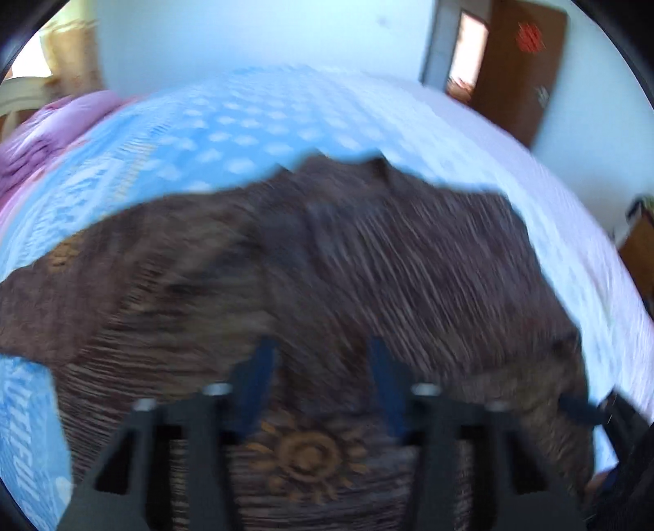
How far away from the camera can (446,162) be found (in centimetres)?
29.2

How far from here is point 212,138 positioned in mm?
283

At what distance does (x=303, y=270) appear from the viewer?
0.503 ft

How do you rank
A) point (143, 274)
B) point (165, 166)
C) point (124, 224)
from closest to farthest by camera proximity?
point (143, 274) → point (124, 224) → point (165, 166)

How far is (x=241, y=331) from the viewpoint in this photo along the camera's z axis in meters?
0.128

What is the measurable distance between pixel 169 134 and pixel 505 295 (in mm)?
476

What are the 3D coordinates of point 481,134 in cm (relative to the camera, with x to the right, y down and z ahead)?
(37.1, -31.8, 46.0)

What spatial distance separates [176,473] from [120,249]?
0.164 m

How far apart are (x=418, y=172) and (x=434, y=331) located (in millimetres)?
189

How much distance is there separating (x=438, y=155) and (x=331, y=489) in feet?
1.231

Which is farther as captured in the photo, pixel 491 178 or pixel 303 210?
pixel 491 178

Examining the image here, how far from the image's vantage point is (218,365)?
118 mm

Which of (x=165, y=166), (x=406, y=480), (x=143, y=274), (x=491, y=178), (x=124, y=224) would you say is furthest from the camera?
(x=491, y=178)

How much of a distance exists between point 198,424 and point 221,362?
0.227ft

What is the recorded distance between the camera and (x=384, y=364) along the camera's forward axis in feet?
0.312

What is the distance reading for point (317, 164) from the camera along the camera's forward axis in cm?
23.2

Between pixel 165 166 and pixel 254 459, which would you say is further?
pixel 165 166

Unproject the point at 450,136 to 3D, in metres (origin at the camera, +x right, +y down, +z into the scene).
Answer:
(0.232, -0.246, 0.387)

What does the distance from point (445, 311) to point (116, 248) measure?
0.248 metres

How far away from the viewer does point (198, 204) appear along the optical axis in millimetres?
187

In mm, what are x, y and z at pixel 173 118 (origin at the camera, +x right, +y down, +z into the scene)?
(-295, -295, 363)

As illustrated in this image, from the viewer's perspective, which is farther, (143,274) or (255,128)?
(255,128)

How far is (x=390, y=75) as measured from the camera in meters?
1.574
